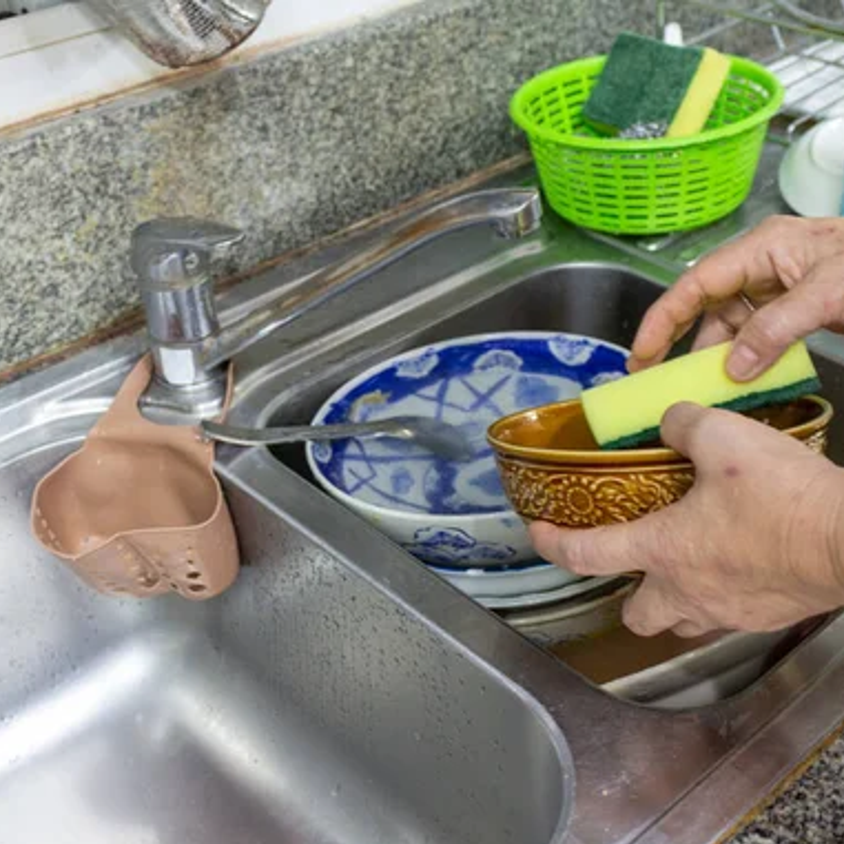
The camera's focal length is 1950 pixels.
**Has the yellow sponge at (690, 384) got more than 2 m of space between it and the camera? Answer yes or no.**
No.

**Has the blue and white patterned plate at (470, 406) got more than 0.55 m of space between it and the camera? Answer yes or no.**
Yes.

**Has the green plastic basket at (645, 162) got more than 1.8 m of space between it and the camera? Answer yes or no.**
No.

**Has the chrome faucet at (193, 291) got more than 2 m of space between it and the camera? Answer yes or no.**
No.

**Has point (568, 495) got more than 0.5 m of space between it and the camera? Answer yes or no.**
Yes.

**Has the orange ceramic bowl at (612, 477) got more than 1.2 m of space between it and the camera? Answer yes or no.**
No.

